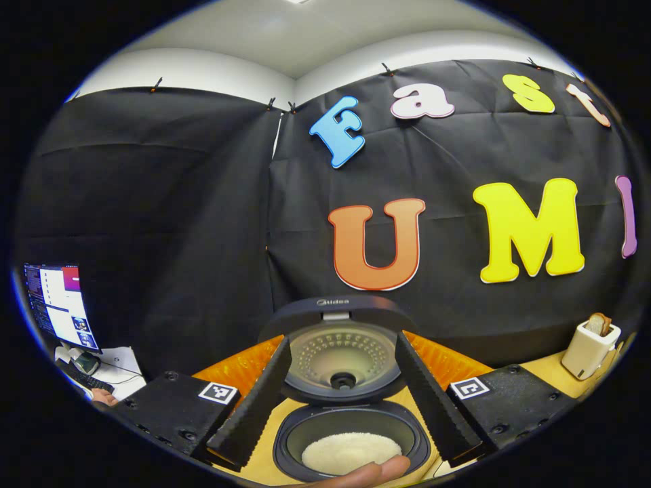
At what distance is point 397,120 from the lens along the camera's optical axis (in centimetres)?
58.0

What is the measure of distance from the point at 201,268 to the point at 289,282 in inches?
13.02

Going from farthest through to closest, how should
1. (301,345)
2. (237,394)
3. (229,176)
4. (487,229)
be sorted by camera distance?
(229,176), (487,229), (301,345), (237,394)

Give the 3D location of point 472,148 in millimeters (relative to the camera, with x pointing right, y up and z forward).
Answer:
(394, 303, 429)

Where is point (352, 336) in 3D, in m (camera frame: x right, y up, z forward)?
(0.030, -0.126, 0.235)

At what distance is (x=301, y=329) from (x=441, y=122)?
27.45 inches

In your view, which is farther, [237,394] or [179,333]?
[179,333]

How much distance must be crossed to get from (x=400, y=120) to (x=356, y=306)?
685mm

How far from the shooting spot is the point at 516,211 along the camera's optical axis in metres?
0.362

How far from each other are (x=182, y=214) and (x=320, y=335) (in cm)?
69.5

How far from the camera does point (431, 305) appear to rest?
49.0cm

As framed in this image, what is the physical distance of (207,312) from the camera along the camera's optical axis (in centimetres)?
65.5

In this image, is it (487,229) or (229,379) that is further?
(487,229)

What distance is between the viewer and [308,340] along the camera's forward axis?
0.237 metres

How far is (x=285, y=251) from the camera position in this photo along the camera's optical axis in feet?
2.463

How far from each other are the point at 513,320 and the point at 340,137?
0.877 metres

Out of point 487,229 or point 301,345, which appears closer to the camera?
point 301,345

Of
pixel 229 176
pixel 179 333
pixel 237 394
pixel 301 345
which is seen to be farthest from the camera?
pixel 229 176

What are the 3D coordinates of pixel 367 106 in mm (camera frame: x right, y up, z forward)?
(144, 597, 652)

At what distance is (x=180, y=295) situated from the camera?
617mm

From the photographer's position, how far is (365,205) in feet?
2.090

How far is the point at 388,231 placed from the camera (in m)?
0.585

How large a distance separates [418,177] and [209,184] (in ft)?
2.378
